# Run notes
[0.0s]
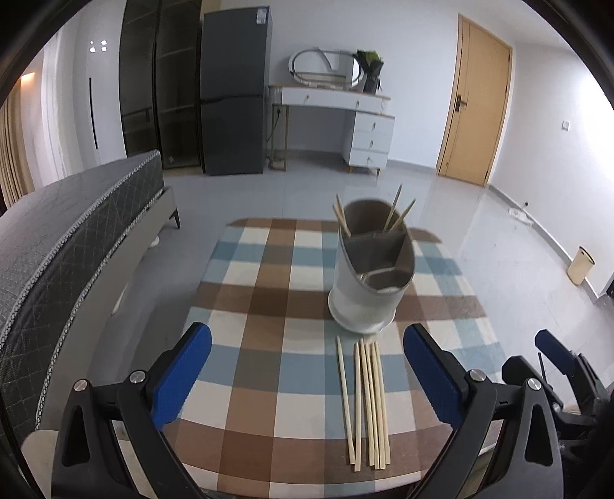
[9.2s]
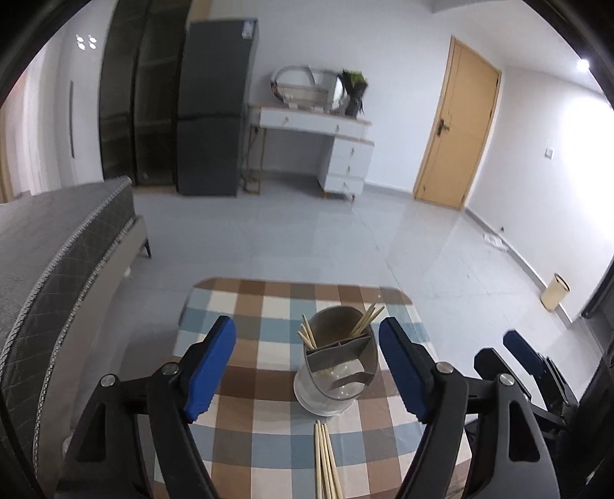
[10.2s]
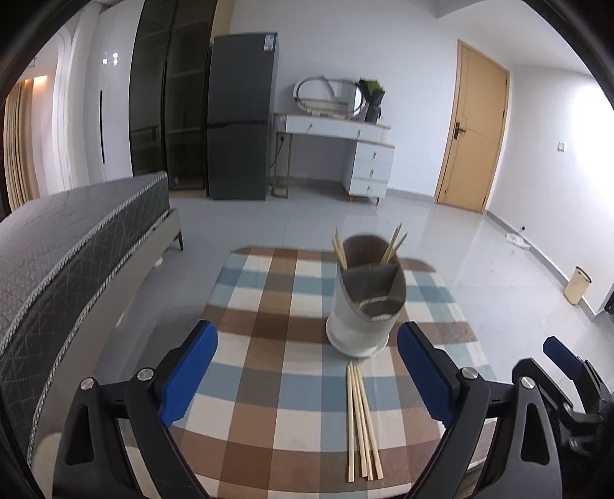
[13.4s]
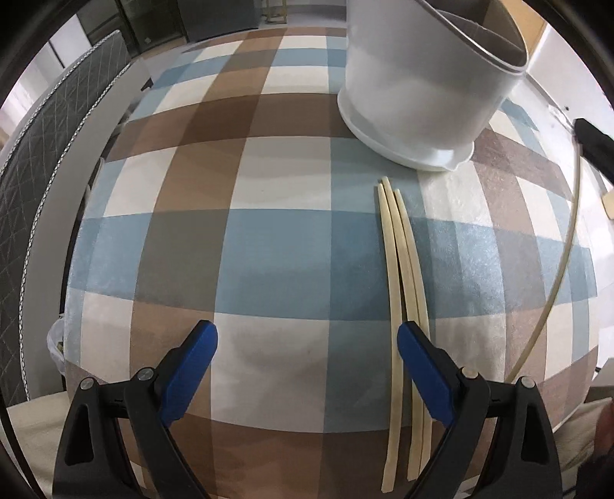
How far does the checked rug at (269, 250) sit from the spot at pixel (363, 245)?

0.05 m

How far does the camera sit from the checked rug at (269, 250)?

0.13 m

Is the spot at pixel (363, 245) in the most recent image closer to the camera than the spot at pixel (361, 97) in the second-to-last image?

yep

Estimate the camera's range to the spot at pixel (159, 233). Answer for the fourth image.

0.14 m

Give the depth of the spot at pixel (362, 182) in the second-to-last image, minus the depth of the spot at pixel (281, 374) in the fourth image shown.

1.77 m

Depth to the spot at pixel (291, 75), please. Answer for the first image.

1.63 m

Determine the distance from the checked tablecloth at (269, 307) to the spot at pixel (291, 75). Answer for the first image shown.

2.14 m

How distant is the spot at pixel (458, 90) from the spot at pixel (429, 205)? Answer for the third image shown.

1.46 m

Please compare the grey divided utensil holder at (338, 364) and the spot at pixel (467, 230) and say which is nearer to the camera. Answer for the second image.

the grey divided utensil holder at (338, 364)

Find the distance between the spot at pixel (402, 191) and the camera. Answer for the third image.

2.40 m

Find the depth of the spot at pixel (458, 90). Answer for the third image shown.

1.67 m

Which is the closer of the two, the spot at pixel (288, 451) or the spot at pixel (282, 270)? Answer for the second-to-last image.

the spot at pixel (288, 451)

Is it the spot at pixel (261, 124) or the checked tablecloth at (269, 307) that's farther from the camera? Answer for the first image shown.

the spot at pixel (261, 124)

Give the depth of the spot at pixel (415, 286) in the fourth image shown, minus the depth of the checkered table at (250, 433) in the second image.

-0.18 m

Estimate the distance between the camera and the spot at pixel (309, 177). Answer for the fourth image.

0.15 m

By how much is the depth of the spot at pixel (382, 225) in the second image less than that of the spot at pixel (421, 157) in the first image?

0.43 m

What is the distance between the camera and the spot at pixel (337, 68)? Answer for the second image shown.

1.57 m

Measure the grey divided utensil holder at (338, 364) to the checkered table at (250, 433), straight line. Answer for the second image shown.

0.19 m

